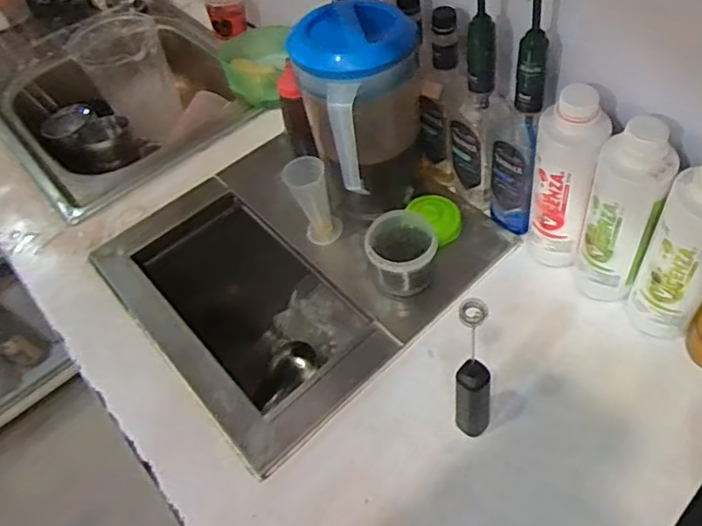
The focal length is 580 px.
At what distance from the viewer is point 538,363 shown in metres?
0.68

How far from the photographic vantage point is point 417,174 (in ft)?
2.76

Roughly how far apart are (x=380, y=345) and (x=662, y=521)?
0.35m

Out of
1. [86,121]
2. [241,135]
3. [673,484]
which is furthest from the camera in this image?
[86,121]

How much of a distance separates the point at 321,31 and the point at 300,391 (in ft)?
1.41

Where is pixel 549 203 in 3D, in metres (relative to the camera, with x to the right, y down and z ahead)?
(0.238, -0.072, 0.662)

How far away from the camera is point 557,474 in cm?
61.0

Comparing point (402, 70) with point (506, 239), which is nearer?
point (402, 70)

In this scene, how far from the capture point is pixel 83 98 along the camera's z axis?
4.220ft

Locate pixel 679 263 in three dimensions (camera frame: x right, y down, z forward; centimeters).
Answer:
(34.0, 0.1, 56.1)

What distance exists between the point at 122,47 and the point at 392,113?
74.1 centimetres

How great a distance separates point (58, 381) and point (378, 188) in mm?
1419

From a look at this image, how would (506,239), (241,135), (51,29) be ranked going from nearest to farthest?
(506,239) → (241,135) → (51,29)

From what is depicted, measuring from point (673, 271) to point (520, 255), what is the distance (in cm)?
22.6

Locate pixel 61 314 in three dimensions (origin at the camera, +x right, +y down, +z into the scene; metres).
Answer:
(-0.376, 0.063, 0.835)

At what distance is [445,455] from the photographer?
64.8 cm

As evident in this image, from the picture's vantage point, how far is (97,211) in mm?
966

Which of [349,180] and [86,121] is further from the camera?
[86,121]

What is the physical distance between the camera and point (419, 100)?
750mm

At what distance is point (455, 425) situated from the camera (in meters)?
0.66

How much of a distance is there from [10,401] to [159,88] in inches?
42.73

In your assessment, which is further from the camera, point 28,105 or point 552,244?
point 28,105

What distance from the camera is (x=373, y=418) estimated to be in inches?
26.97
